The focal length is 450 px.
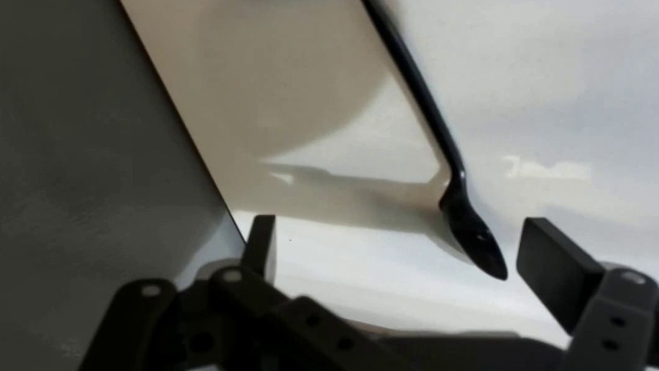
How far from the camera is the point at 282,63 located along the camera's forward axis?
0.194 meters

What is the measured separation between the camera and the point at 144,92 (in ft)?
0.744

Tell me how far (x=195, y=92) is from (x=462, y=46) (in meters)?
0.131

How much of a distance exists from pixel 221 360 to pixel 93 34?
6.46 inches

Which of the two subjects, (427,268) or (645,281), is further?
(427,268)

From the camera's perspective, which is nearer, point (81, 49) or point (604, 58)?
point (604, 58)

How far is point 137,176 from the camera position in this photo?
0.750 ft

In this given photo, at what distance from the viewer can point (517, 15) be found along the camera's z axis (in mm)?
146

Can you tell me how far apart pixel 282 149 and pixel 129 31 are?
9.4 cm

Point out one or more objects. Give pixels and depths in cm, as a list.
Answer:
- counter (561, 51): 14.7 cm
- small black spoon (419, 91): 17.3 cm

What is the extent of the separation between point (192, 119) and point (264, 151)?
1.73 inches

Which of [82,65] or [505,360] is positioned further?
[82,65]

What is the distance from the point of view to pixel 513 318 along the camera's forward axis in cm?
23.4

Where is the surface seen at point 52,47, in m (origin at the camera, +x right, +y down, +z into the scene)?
(-0.118, -0.059, 0.188)

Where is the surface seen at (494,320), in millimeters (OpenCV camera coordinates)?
(86, 71, 241)

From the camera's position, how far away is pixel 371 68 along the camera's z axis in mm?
178

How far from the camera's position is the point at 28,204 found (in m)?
0.187

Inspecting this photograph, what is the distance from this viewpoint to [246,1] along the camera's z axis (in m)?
0.182
